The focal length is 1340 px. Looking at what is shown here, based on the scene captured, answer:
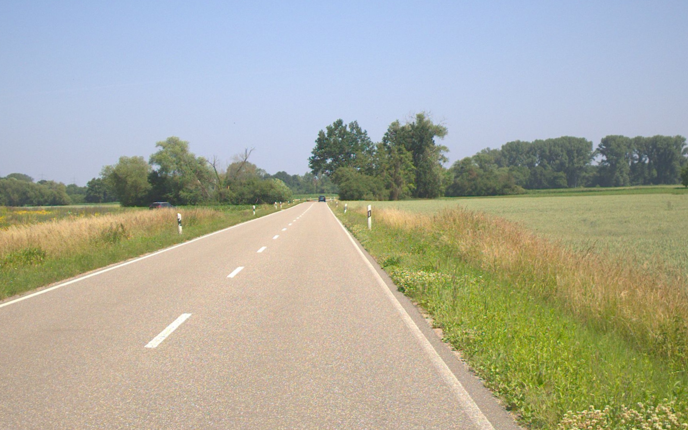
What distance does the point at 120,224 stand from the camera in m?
46.2

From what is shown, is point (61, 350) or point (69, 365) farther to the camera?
point (61, 350)

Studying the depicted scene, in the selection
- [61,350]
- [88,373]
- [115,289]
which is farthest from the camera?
[115,289]

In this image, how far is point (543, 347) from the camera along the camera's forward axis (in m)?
11.7

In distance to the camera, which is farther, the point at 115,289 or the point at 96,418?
the point at 115,289

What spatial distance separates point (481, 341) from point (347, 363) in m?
1.73

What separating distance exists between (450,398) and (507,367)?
4.95 ft

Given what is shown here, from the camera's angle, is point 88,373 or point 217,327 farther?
point 217,327

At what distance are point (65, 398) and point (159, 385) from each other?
951mm

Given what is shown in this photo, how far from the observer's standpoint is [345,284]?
23445 mm

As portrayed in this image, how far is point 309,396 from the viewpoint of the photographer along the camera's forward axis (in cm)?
1035

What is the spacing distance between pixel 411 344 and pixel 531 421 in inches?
196

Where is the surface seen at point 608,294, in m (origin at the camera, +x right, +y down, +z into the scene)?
(3.19, 0.95, 16.18)

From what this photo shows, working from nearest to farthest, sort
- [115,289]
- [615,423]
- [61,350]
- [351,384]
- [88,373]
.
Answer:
[615,423] → [351,384] → [88,373] → [61,350] → [115,289]

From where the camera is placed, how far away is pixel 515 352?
12.6m

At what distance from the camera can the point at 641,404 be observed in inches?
334

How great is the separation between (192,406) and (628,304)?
714 cm

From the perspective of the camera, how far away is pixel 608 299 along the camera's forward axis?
16.1m

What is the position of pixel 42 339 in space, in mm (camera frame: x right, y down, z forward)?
(-3270, 1347, 14501)

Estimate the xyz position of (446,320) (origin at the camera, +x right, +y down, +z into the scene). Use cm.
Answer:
(126, 128, 1647)

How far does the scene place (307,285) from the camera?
23019 mm

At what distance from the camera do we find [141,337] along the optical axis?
14.6m

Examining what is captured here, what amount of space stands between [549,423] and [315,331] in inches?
258
